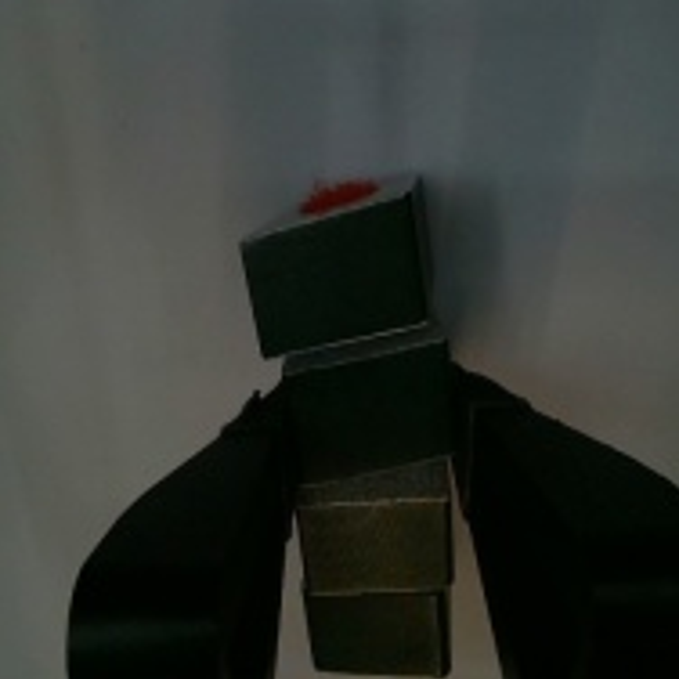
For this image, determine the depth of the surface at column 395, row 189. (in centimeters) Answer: 11.9 centimeters.
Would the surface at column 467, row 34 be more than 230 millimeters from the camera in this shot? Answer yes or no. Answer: No.
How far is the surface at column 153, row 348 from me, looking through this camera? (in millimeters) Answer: 165 millimeters.
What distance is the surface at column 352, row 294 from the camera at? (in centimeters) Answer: 11.6 centimeters.
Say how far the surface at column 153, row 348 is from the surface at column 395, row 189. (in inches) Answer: 3.3 inches.
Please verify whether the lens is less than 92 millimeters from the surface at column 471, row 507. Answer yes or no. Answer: No.
